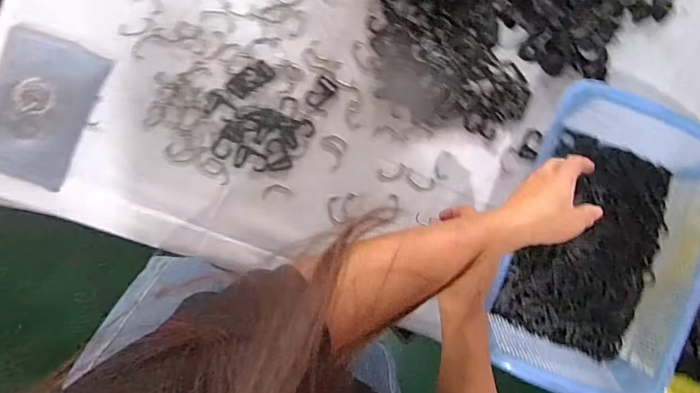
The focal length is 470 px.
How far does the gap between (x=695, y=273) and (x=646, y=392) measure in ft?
0.536

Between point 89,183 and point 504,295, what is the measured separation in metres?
0.545

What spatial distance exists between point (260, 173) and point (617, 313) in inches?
20.08

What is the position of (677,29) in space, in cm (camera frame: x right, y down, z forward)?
(46.9, -23.9, 60.7)

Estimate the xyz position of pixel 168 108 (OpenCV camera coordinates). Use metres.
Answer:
(-0.221, -0.110, 0.608)

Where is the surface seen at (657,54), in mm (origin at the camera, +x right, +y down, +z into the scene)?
(445, -206, 618)

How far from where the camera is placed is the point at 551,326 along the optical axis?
60.5cm

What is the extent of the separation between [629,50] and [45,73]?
750mm

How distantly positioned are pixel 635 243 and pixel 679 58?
0.280 meters

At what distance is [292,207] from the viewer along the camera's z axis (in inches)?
24.66

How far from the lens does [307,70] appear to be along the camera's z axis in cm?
60.7

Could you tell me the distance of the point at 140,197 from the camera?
0.614 m

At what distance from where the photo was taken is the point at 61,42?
588 millimetres

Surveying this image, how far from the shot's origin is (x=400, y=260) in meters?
0.317

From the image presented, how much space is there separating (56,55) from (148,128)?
123mm

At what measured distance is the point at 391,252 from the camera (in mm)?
318

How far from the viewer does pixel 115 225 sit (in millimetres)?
613

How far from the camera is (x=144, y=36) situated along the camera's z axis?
60.4cm
